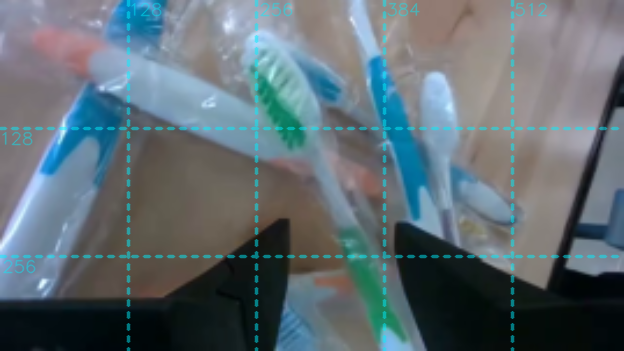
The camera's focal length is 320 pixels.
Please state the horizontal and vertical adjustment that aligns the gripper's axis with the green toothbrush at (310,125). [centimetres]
left: 1.1 cm / up: 4.0 cm
